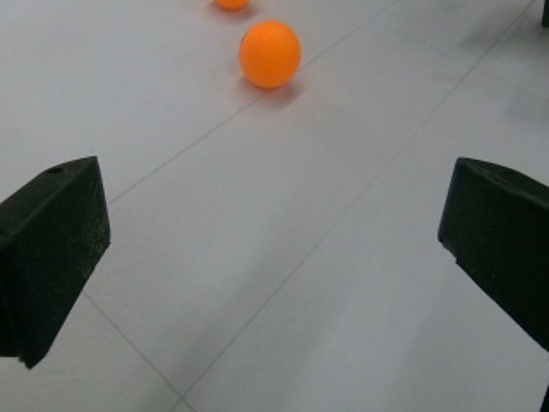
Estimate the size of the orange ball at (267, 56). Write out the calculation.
Actual size: about 3.9 cm
Edges: (247, 77), (293, 31)
Size in pixels = sqrt((293 - 247)^2 + (77 - 31)^2) = 65 px
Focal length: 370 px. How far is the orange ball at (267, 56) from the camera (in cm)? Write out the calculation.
Distance from the camera = focal length * actual size / size in pixels = 370 * 3.9 / 65 = 22.2 cm
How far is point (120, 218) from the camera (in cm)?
18.3
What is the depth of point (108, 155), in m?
0.206
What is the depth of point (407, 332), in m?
0.161
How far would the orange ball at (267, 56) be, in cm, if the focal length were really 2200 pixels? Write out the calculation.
Distance from the camera = focal length * actual size / size in pixels = 2200 * 3.9 / 65 = 132.0 cm
